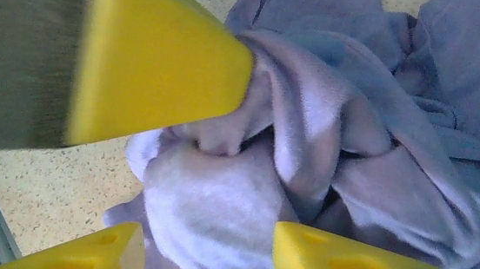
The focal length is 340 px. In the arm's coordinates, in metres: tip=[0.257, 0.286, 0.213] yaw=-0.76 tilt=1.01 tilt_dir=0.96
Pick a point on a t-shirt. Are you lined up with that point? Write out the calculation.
T-shirt: pixel (229, 205)
Spot straight below the gripper: (215, 244)
Gap right in the image ≈ 0.006 m
Gap up in the image ≈ 0.010 m
Image right, in the arm's axes = (cos(yaw), sin(yaw)) = (cos(-0.76), sin(-0.76)) = (0.725, -0.689)
Image up, in the arm's axes = (-sin(yaw), cos(yaw)) = (0.689, 0.725)
Move = gap right × image right + gap up × image up = 0.006 × (0.725, -0.689) + 0.010 × (0.689, 0.725) = (0.011, 0.003) m
Target = tip + move = (0.257, 0.286) + (0.011, 0.003) = (0.268, 0.289) m
Length of the move = √(0.011² + 0.003²) = 0.011 m
Lined up (within 0.02 m)? 0.011 < 0.02, so yes
